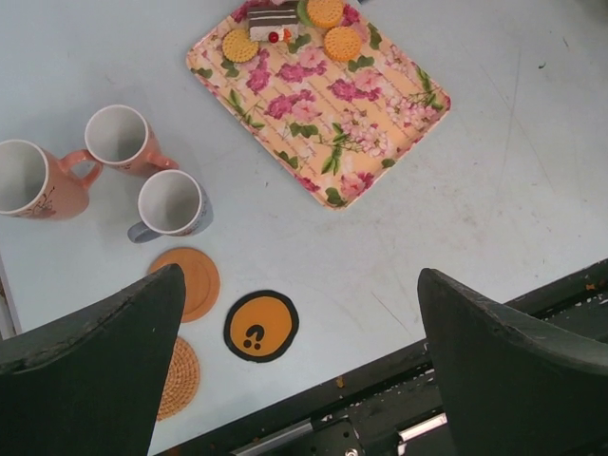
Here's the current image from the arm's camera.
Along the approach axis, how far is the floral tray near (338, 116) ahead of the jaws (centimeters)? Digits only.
36.2
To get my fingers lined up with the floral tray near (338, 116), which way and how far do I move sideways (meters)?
right: 0.048
